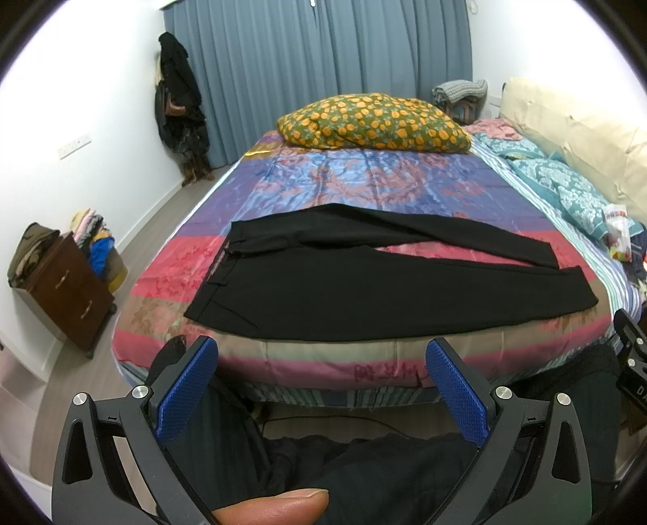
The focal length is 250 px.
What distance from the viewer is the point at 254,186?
0.871 m

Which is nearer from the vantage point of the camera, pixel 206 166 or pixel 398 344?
pixel 398 344

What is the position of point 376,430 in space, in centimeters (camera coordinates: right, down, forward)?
(16.4, 48.0, 60.6)

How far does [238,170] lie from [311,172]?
0.386 meters

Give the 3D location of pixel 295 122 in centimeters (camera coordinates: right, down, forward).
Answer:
(-13.4, -76.4, 115.2)

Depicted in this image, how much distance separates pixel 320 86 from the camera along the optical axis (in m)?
1.998

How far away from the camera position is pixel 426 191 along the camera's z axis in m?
0.745

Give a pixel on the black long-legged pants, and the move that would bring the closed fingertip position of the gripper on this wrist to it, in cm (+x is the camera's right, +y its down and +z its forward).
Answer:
[364,282], offset (7.9, -0.7, 31.1)

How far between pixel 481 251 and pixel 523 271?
0.115 meters

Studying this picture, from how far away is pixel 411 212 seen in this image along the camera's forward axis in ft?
2.124

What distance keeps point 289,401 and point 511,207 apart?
88.3 centimetres

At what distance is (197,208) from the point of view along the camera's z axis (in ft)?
2.580

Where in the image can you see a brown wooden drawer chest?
(68,290)

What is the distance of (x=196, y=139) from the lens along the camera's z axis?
6.643ft

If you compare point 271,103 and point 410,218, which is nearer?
point 410,218

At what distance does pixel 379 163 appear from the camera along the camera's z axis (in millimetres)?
951

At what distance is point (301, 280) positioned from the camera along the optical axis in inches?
18.15

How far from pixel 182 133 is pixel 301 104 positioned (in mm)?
1228

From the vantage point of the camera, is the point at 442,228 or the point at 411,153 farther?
the point at 411,153
